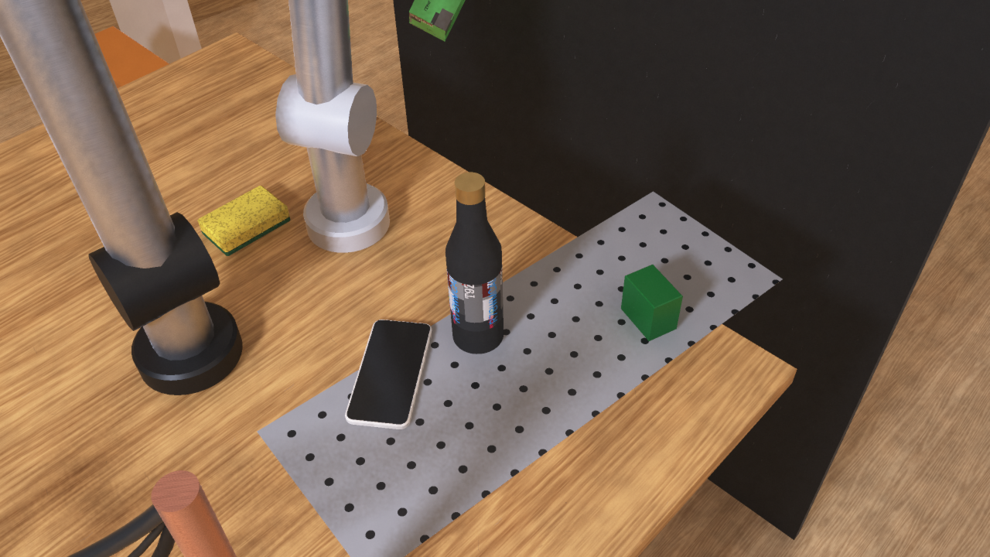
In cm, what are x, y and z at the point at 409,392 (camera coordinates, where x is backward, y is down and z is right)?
(-96.2, 12.5, -9.4)

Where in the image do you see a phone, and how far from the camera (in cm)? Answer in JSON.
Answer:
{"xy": [389, 374], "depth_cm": 97.9}

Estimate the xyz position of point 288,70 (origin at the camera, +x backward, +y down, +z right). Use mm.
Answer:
(-1428, -338, -336)

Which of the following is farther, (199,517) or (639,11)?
(639,11)

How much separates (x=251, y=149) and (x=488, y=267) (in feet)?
1.773

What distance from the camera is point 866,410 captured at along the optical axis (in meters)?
2.019

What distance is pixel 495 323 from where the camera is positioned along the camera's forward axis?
982 millimetres

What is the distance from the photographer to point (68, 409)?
0.966m

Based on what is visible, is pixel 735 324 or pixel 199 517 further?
pixel 735 324

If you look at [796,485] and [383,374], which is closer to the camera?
[383,374]

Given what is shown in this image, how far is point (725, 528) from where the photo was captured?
1821 millimetres

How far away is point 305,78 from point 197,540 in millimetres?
590

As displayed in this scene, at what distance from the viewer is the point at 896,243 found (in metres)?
1.235

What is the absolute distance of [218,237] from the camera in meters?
1.117

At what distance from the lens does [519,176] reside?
178.7 cm

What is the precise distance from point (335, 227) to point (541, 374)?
0.331 m

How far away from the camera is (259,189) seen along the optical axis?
1.180 metres

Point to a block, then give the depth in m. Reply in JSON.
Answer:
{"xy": [651, 302], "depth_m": 0.979}

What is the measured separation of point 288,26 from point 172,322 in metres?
2.577
